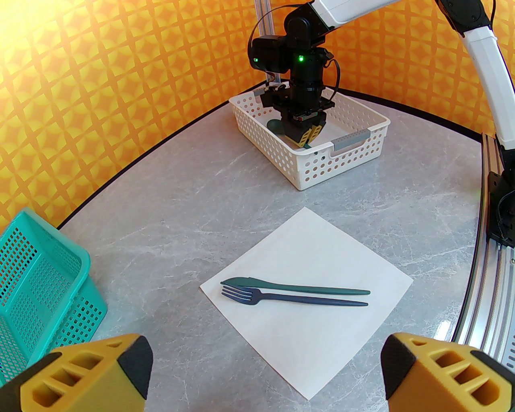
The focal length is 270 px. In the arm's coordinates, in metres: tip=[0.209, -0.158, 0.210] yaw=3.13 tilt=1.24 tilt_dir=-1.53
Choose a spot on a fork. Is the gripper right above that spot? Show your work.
Fork: pixel (244, 295)
Spot straight below the gripper: (281, 390)
Gap right in the image ≈ -0.037 m
Gap up in the image ≈ 0.122 m
Image right, in the arm's axes = (cos(yaw), sin(yaw)) = (cos(3.13), sin(3.13)) = (-1.000, 0.012)
Image up, in the arm's axes = (-sin(yaw), cos(yaw)) = (-0.012, -1.000)
Move = gap right × image right + gap up × image up = -0.037 × (-1.000, 0.012) + 0.122 × (-0.012, -1.000) = (0.036, -0.122) m
Target = tip + move = (0.209, -0.158) + (0.036, -0.122) = (0.245, -0.280) m
Length of the move = √(0.036² + (-0.122)²) = 0.127 m
Lined up (within 0.02 m)? 0.127 ≥ 0.02, so no
